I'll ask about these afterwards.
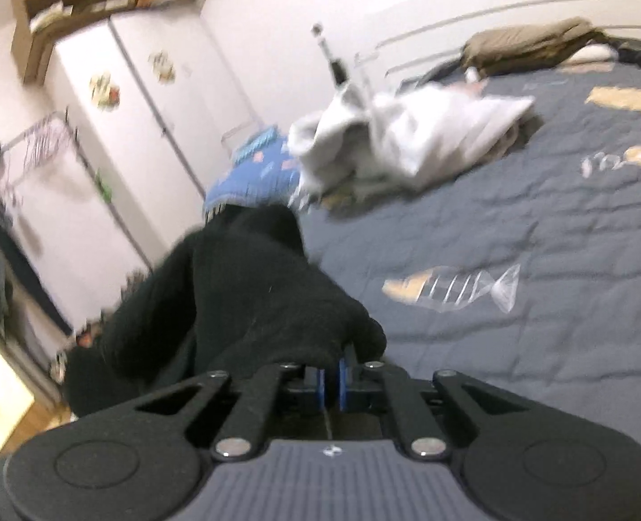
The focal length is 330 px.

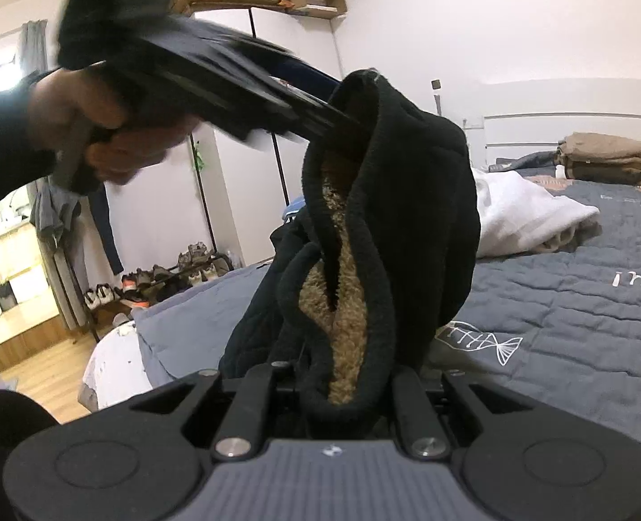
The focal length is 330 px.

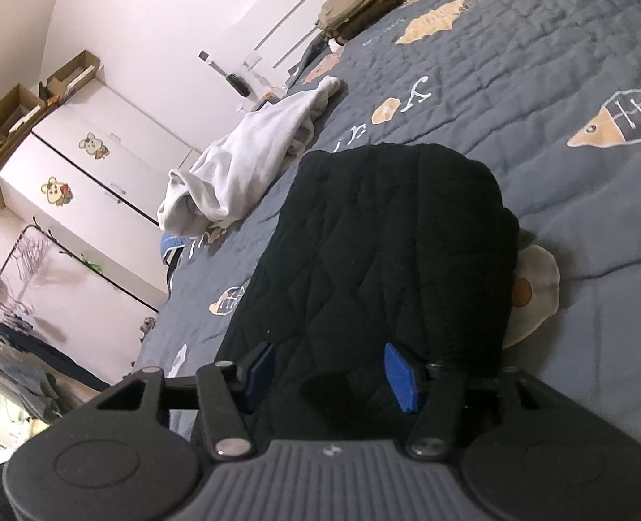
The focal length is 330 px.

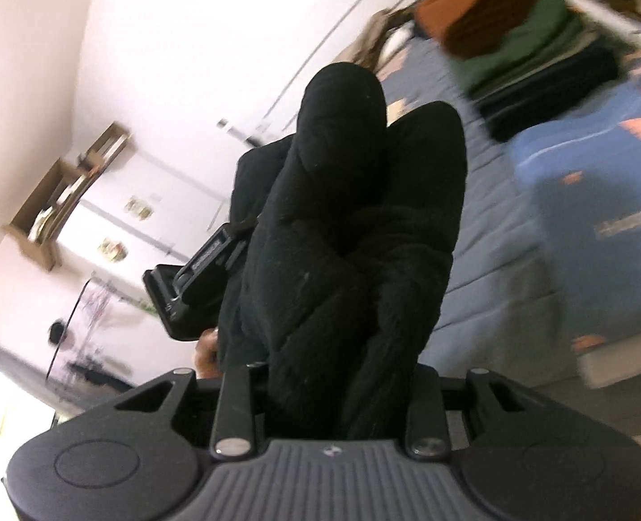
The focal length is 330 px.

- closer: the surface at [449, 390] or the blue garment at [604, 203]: the surface at [449, 390]
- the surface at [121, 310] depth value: 2.493 m
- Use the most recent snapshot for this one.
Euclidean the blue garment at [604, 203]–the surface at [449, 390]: 0.214 m
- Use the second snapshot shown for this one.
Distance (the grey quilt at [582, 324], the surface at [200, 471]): 0.416 m
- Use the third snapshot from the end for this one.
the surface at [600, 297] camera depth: 0.331 m
